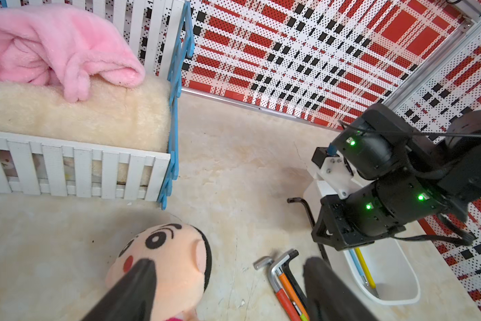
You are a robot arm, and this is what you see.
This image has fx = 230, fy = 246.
Test item: indicate whether the fluffy pink blanket @ column 39, row 47 is located left or right of the gripper.
left
How big a vertical shift, in the tool frame, aims the gripper at the fluffy pink blanket @ column 39, row 47 (mm)? Leave out the unit. Count down as positive.
-59
How far ahead along the tool axis is the fluffy pink blanket @ column 39, row 47 from the TCP (mm)? Leave out the unit.
233
